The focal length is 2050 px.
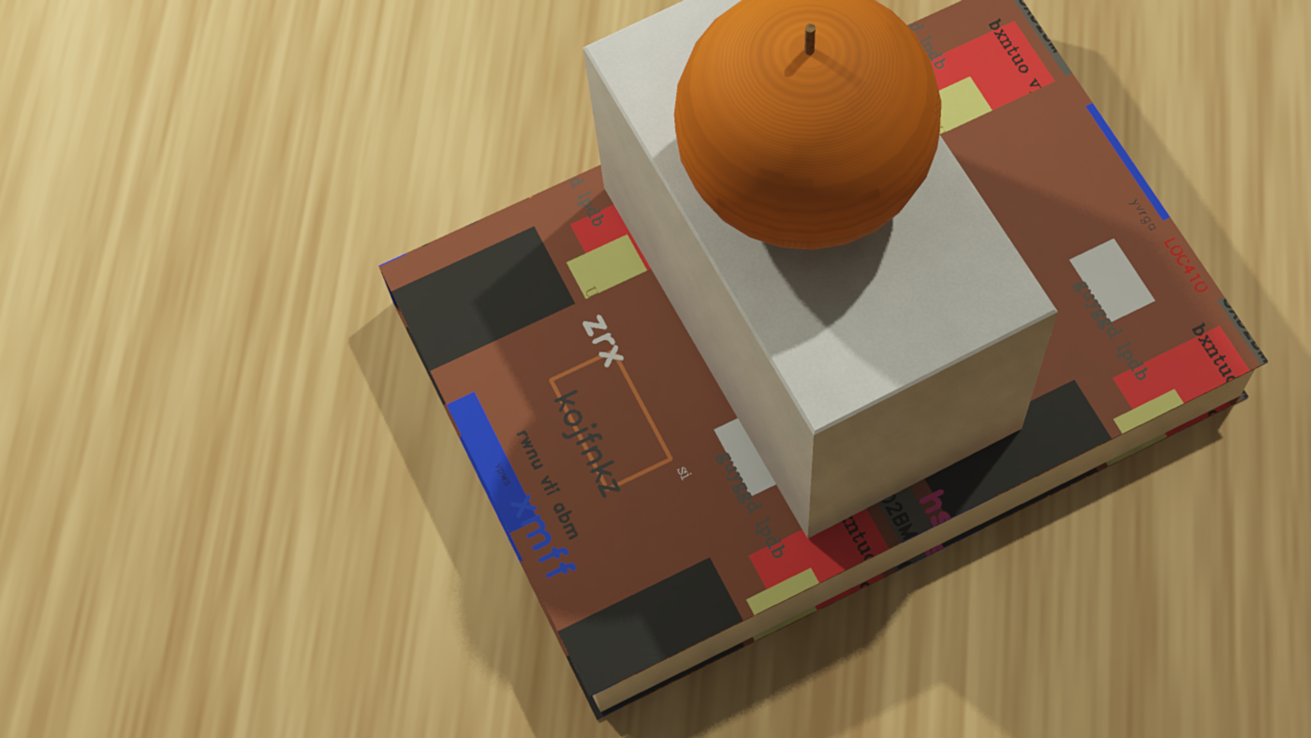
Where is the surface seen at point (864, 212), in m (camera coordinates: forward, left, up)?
(0.512, -0.052, 0.039)

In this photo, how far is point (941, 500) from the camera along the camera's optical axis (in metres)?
0.61

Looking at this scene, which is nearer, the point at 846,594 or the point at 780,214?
the point at 780,214

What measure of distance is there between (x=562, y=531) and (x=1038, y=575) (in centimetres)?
14.7

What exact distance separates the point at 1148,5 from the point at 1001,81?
0.08m

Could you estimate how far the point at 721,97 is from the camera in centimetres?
50.6

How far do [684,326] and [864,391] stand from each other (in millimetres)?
113

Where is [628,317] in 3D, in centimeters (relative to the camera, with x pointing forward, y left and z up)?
(63.9, 0.8, 1.6)

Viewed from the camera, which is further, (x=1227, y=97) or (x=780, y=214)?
(x=1227, y=97)

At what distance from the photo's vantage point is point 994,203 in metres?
0.65

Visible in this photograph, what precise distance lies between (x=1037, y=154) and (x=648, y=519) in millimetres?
173

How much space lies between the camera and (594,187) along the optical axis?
0.66 metres

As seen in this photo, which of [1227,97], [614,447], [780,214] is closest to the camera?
[780,214]

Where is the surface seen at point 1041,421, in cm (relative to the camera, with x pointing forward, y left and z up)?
(61.8, -11.6, -1.6)

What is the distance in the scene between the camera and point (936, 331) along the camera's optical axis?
539 millimetres

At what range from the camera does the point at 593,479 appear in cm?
61.8

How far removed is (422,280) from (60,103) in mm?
163

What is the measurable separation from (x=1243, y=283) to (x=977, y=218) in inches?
6.05

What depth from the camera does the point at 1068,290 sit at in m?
0.64

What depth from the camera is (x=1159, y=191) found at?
0.68 metres

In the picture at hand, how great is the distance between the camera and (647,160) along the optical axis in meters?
0.57

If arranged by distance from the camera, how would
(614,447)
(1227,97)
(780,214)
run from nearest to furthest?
(780,214)
(614,447)
(1227,97)
